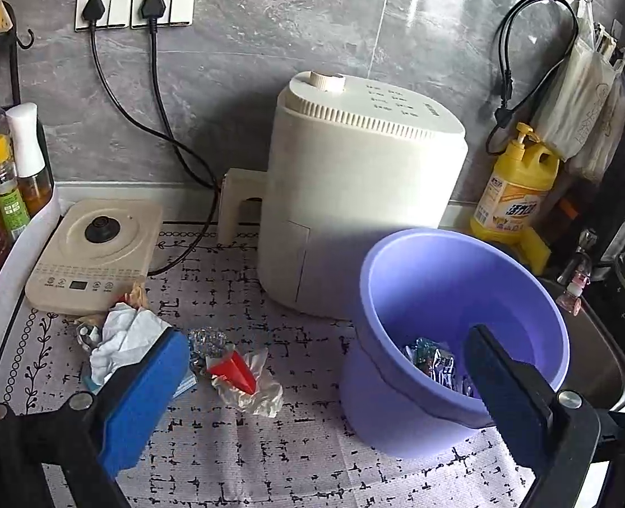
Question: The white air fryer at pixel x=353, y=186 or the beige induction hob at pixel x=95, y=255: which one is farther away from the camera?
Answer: beige induction hob

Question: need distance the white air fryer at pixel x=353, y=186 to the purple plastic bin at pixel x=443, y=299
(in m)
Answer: 0.159

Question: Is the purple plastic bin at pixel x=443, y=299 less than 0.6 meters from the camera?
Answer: yes

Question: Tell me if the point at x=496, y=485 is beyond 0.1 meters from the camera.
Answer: yes

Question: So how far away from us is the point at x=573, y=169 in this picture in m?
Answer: 0.533

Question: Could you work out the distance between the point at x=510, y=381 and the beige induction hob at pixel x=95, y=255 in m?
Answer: 0.472

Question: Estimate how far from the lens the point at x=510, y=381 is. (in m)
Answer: 0.079

